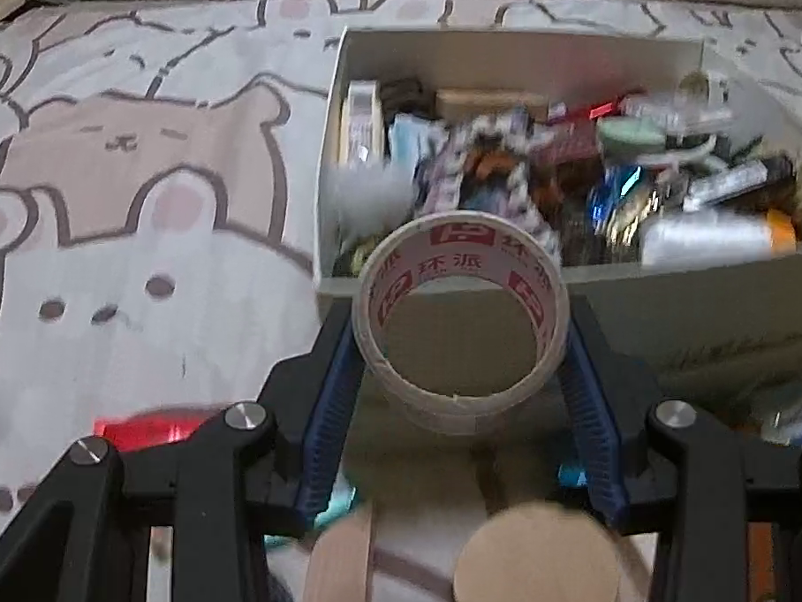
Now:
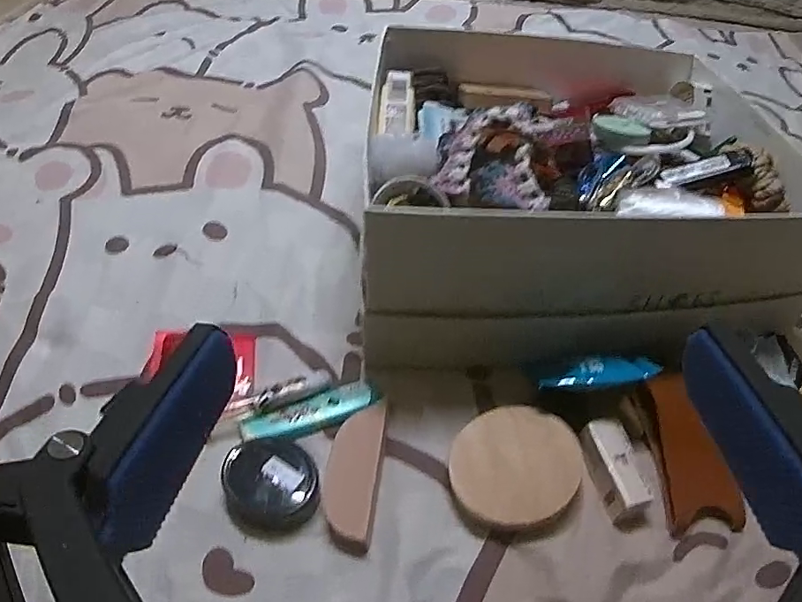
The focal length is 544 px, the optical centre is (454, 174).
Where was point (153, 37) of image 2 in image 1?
[100, 58]
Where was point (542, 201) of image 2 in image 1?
[550, 239]
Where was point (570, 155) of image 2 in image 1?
[575, 171]
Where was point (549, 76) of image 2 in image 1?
[540, 74]
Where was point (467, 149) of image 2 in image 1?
[453, 175]
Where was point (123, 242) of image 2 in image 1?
[58, 305]
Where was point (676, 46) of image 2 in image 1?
[670, 32]
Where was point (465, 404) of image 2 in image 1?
[469, 500]
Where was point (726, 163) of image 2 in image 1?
[763, 172]
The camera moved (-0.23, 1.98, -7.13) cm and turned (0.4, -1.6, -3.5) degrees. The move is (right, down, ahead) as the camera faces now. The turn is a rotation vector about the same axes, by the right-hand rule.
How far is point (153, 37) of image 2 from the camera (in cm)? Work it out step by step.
Match in image 1: (100, 58)
Lens distortion: too large to triangulate
Estimated depth ≈ 65.5 cm
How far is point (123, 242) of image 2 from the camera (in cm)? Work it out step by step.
Match in image 1: (58, 305)
Lens distortion: too large to triangulate
Estimated depth ≈ 35.3 cm
